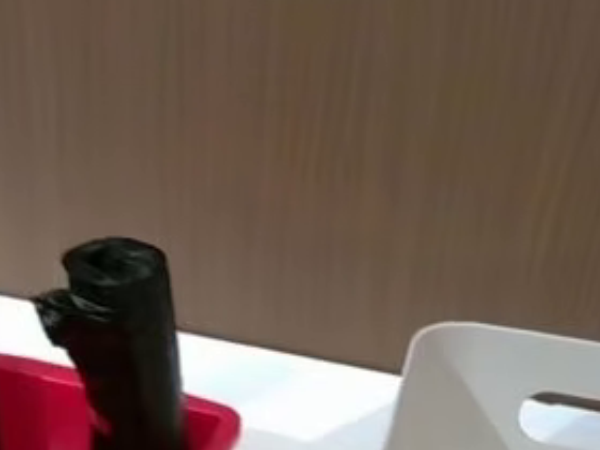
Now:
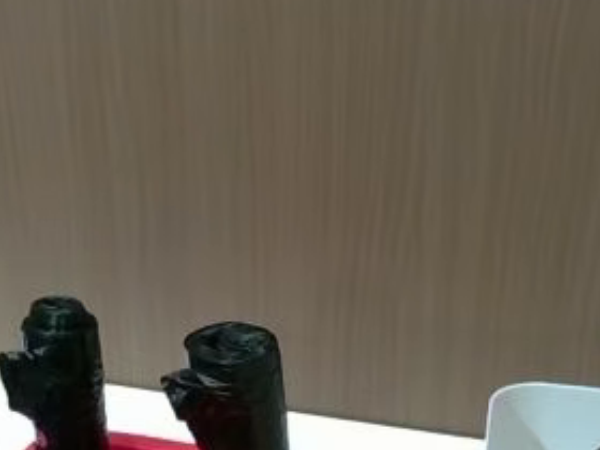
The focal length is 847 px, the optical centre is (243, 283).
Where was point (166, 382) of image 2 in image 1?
[38, 303]
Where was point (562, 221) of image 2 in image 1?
[515, 145]
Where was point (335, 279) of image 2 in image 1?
[267, 198]
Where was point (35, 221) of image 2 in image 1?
out of view
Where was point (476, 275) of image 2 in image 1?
[419, 200]
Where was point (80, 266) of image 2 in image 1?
out of view
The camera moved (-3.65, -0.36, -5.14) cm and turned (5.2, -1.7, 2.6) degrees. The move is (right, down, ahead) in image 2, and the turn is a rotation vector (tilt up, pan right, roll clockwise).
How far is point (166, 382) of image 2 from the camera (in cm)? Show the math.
In image 1: (38, 303)
Lens distortion: small
With the camera's turn undone = (38, 303) rotated by (-5.2, 1.7, -2.6) degrees = (66, 389)
Shift in x = 66 - 166 = -100 px
Pixels from centre = 66 - 243 = -177 px
Depth = (focal length * move right - pixels from centre * move ahead) / shift = (847 * (-3.65) - (-177) * (-5.14)) / (-100) = (-3091.55 - 909.78) / (-100) = -4001.33 / (-100) = 40.0 cm
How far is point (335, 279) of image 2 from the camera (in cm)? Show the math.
In image 1: (267, 198)
Lens distortion: small
With the camera's turn undone = (267, 198) rotated by (-5.2, 1.7, -2.6) degrees = (290, 274)
Shift in x = 290 - 335 = -45 px
Pixels from centre = 290 - 243 = 47 px
Depth = (focal length * move right - pixels from centre * move ahead) / shift = (847 * (-3.65) - 47 * (-5.14)) / (-45) = (-3091.55 - (-241.58)) / (-45) = -2849.97 / (-45) = 63.3 cm
